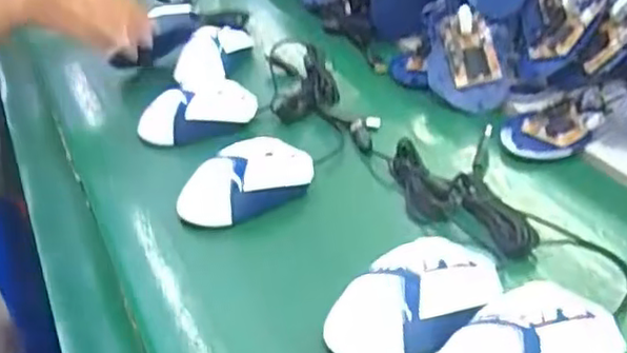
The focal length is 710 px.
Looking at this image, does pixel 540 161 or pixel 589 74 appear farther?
pixel 589 74

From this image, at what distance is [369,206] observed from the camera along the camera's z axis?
63.2 cm

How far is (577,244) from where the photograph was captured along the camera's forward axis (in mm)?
557

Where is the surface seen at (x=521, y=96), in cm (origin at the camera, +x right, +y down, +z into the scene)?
(21.5, -8.3, 76.3)

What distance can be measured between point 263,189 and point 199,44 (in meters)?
0.34

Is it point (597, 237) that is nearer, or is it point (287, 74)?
point (597, 237)

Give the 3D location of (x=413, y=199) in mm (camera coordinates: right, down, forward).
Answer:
(87, 20, 629)

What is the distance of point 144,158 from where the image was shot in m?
0.75

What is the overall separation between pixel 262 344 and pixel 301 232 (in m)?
0.12

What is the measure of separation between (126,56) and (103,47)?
32 millimetres

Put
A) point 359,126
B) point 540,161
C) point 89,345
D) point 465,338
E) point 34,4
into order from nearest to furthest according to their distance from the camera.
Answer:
point 465,338 → point 89,345 → point 540,161 → point 359,126 → point 34,4

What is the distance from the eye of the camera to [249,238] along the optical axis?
60.4 cm

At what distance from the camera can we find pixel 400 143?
683 mm

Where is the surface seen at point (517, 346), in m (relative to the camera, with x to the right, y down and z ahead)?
(0.118, 0.099, 0.427)

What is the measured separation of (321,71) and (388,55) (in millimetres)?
130

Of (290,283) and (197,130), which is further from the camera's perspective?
(197,130)

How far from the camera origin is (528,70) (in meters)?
0.78

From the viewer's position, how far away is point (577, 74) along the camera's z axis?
30.00 inches

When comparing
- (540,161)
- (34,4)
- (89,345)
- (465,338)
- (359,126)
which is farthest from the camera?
(34,4)

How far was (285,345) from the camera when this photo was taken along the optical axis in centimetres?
50.2

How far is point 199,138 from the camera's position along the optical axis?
2.443ft

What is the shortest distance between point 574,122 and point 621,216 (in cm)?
13.9

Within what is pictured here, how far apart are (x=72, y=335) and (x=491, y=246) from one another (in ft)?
1.09
